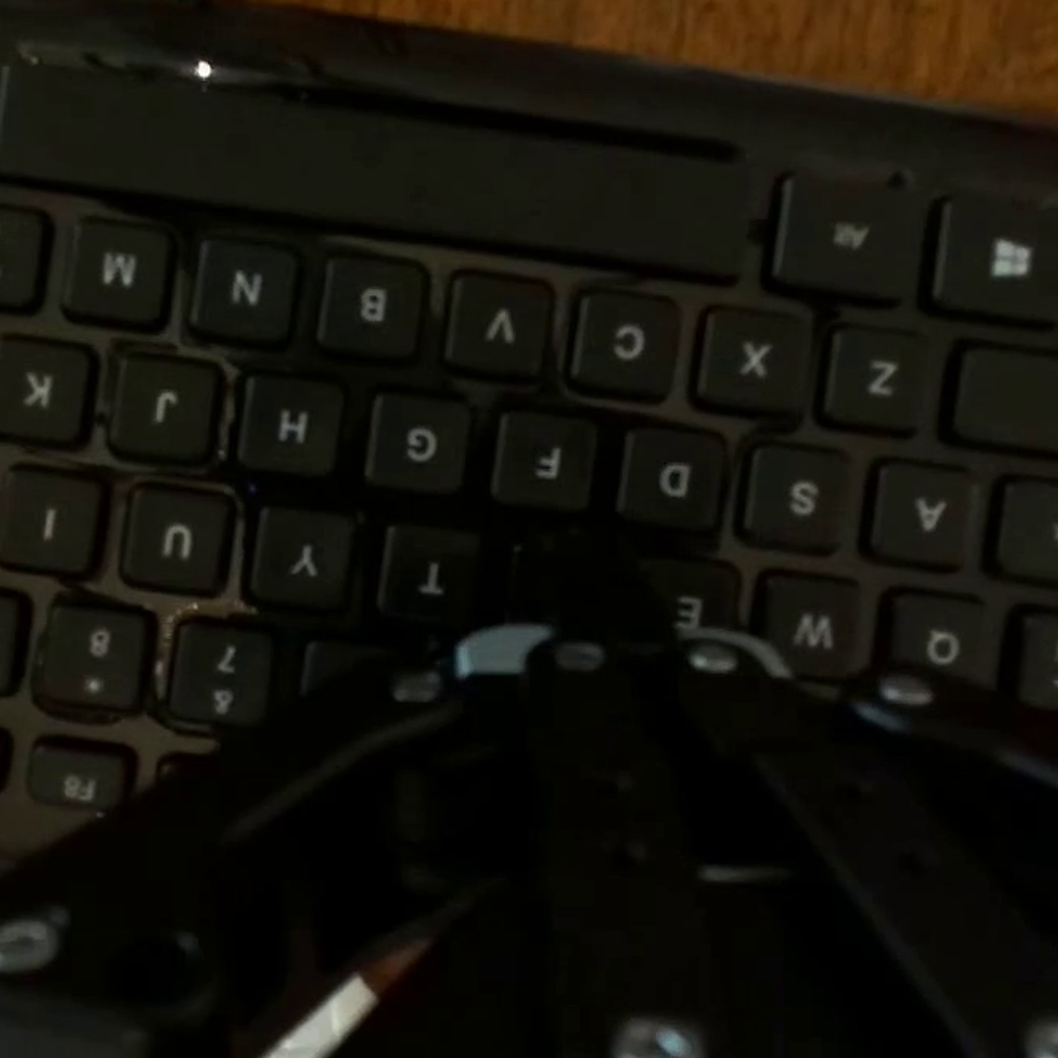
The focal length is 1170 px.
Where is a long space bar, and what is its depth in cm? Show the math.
Position in the image: (100, 131)
Edge pixels: (364, 230), (380, 113)
Size in the image = √((380 − 364)² + (230 − 113)²) = 118 px
Actual size ≈ 1.7 cm
Distance from the camera = focal length × actual size / size in the image = 1170 × 1.7 / 118 = 16.9 cm
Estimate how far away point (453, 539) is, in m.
0.17
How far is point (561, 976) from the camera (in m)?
0.07
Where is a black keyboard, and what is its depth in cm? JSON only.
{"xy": [8, 348], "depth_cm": 17.1}
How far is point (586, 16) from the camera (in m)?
0.19
